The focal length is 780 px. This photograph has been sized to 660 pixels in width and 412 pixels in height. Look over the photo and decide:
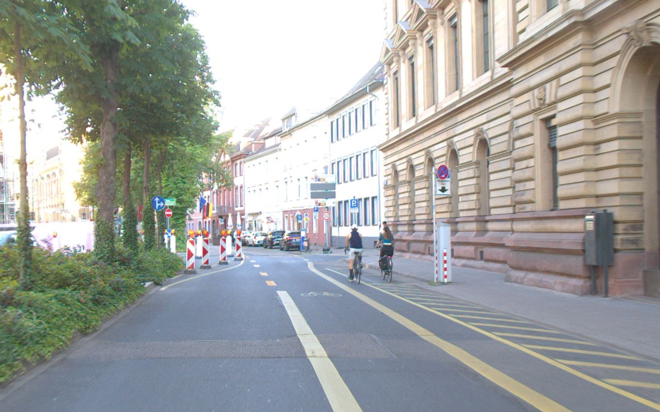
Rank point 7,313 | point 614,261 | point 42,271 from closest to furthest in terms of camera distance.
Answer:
point 7,313
point 42,271
point 614,261

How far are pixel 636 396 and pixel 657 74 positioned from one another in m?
10.2

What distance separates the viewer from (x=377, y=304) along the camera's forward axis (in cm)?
1607

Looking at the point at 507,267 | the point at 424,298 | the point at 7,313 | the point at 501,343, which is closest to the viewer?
the point at 7,313

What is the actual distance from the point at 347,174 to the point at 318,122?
1001 cm

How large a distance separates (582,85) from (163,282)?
1192cm

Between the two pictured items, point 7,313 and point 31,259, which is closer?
point 7,313

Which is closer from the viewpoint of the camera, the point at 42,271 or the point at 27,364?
the point at 27,364

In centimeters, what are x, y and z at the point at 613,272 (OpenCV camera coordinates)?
(585, 132, 1640)

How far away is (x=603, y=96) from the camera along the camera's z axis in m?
16.6

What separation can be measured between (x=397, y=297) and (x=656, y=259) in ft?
17.8

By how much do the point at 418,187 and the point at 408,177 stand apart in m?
2.27

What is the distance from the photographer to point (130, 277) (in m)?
17.3

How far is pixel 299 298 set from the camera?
17422 mm

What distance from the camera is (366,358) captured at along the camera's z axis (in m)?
9.30

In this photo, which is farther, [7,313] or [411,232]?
[411,232]

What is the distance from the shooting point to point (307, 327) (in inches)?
483

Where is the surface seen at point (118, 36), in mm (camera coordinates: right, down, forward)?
(-3212, -2465, 11757)

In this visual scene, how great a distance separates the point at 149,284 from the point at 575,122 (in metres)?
10.9

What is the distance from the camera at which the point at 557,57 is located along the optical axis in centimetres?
1852

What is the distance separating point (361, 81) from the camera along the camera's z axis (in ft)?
213

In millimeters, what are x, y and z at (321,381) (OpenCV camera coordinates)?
(-88, 1671, 7697)

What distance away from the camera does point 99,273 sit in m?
13.8
